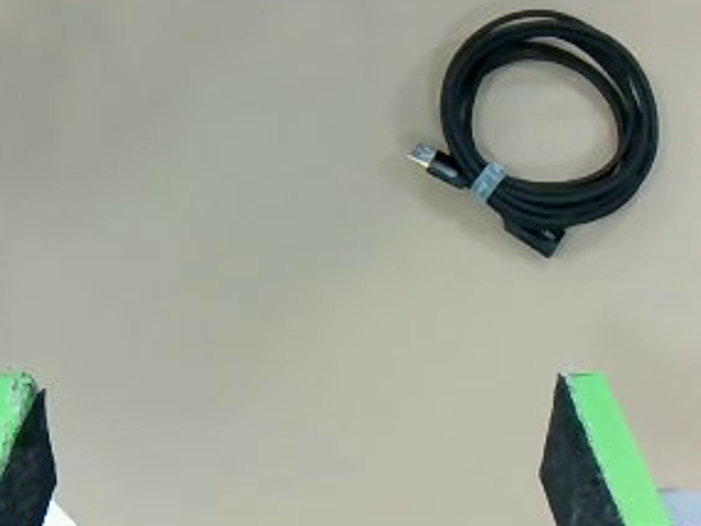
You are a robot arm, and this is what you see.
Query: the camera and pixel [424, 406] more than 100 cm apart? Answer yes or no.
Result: no
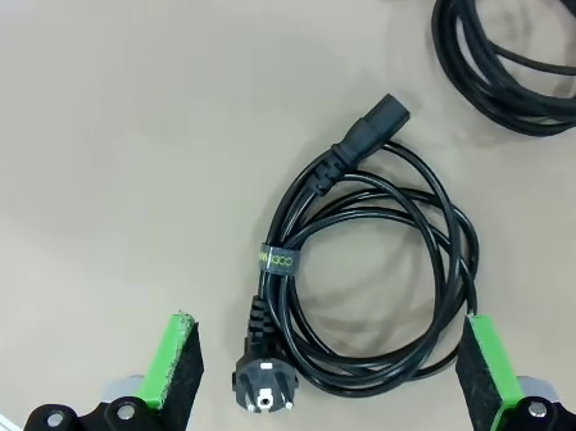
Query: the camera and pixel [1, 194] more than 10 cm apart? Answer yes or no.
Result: yes
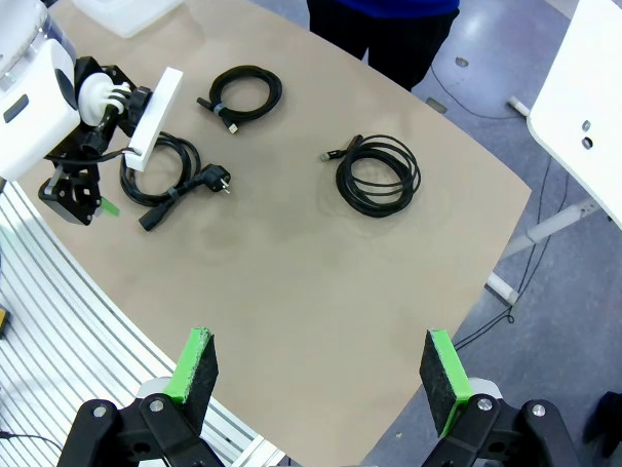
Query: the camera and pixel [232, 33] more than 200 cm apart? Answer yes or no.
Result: no
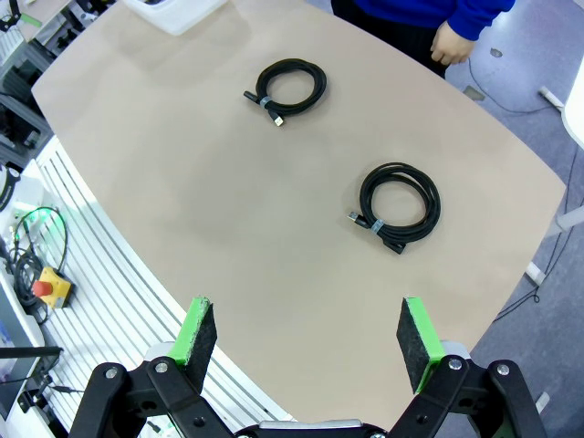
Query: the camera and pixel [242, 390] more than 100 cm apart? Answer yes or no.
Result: no
